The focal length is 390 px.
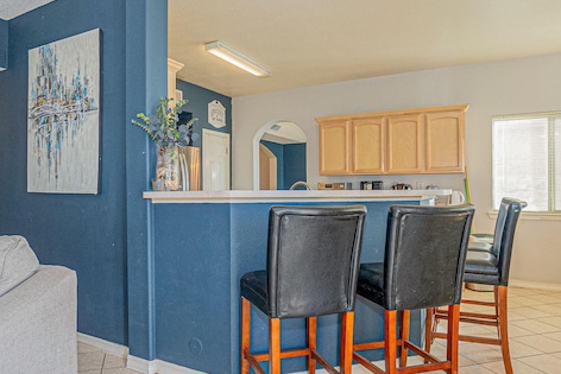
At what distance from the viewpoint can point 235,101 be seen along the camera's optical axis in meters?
6.73

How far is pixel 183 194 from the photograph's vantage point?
2219 millimetres

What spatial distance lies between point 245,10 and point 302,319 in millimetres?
2599

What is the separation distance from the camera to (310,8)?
3399 millimetres

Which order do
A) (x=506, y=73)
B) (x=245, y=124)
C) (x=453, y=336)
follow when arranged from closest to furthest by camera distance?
(x=453, y=336)
(x=506, y=73)
(x=245, y=124)

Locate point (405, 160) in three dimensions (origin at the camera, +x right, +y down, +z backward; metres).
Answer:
(1.61, -0.35, -5.22)

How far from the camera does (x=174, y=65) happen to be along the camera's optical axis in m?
3.55

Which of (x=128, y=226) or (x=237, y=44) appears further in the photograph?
(x=237, y=44)

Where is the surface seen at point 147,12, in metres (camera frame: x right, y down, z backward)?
(-0.86, -1.12, -2.42)

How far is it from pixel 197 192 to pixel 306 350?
1095mm

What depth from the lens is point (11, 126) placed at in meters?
3.27

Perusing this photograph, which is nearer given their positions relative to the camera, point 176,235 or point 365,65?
point 176,235

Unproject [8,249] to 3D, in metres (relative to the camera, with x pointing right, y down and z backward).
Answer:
(-1.05, 0.24, -1.43)

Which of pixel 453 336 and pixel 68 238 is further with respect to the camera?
pixel 68 238

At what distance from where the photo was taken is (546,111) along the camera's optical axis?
4859mm

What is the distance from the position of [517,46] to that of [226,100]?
13.5 ft

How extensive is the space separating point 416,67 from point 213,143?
10.4 ft

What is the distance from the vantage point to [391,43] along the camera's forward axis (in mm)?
4311

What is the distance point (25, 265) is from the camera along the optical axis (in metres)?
1.47

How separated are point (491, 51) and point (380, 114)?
1405mm

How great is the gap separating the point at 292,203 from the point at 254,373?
0.99 meters

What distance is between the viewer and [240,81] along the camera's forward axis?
18.7 feet

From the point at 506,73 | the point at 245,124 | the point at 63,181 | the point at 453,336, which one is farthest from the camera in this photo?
the point at 245,124
